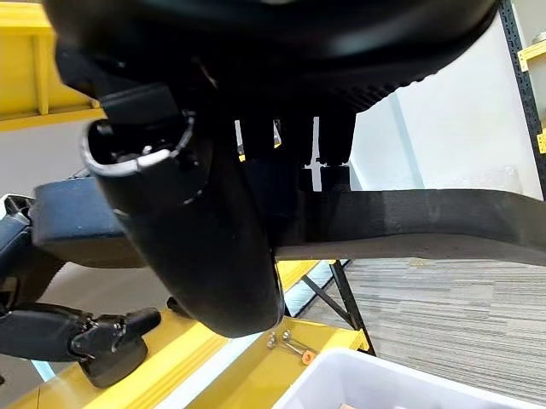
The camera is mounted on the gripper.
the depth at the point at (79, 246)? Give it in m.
0.090 m or so.

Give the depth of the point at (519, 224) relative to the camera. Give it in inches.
About 3.1 in.

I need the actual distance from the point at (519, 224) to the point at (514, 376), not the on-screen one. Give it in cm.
Roughly 114.6 cm.

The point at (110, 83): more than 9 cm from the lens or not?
No

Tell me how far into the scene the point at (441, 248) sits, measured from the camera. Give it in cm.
The depth is 8.5 cm.

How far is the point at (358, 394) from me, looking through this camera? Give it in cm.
50.7 cm, roughly.

